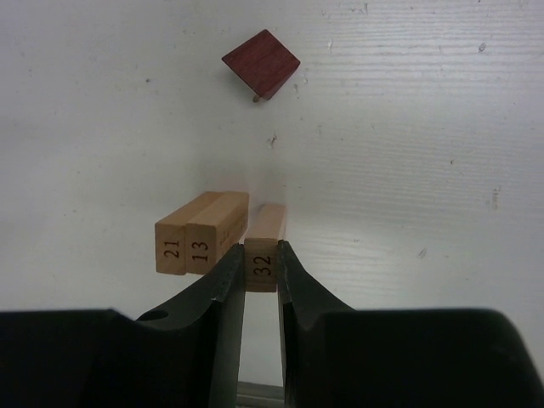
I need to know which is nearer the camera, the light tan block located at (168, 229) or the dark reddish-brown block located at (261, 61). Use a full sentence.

For the light tan block located at (168, 229) versus the dark reddish-brown block located at (261, 61), closer to the camera is the light tan block.

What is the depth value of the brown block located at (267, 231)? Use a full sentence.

From the viewpoint of this photo, the brown block located at (267, 231) is 6 in away.

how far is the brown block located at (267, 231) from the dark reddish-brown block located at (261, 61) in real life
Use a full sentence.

Taking depth into account, the dark reddish-brown block located at (261, 61) and the brown block located at (267, 231) are 4 in apart.

